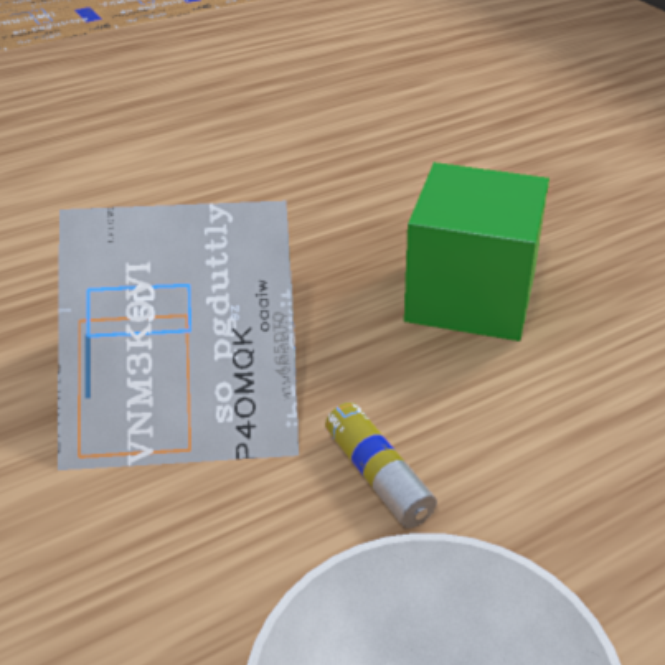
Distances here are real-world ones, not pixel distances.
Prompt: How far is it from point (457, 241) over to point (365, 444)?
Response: 12 cm.

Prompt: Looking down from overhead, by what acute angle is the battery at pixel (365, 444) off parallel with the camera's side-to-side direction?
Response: 60 degrees.

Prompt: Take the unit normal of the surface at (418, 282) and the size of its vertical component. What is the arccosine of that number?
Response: 90 degrees.

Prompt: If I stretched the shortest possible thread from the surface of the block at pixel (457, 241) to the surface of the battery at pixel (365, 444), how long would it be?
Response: 8 cm.

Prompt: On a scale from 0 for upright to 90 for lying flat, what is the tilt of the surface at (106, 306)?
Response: 53 degrees.

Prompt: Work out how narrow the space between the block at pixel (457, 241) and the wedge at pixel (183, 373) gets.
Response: 6 cm.

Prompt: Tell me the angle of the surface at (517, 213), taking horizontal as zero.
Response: 0 degrees.

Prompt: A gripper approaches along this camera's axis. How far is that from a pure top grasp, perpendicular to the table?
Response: 50 degrees.

